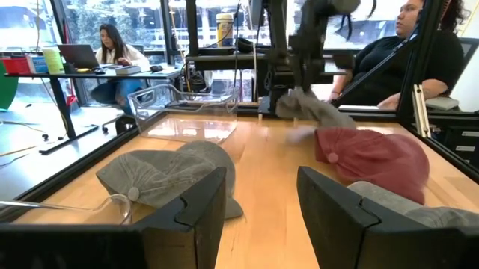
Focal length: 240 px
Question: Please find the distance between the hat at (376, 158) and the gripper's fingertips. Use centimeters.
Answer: 34.7 cm, roughly.

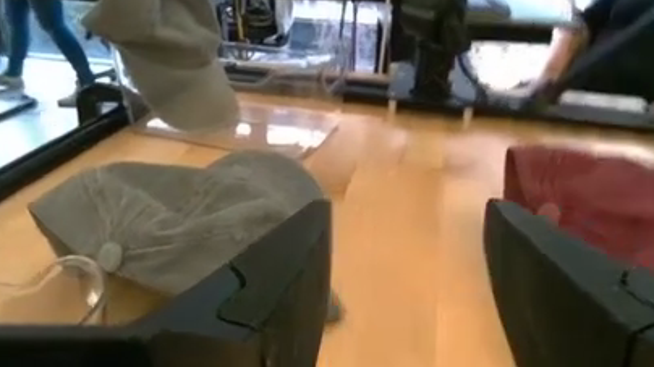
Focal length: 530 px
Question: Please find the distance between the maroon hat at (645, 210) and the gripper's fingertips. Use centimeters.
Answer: 35.4 cm, roughly.

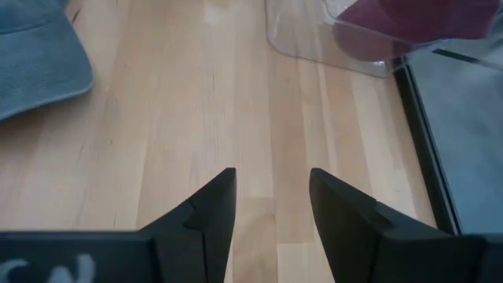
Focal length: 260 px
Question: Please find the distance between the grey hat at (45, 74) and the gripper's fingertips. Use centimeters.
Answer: 23.5 cm, roughly.

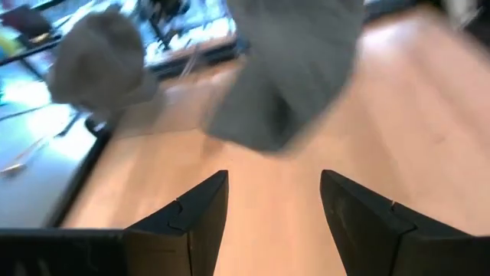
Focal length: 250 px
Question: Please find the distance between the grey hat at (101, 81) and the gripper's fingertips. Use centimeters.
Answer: 44.3 cm, roughly.

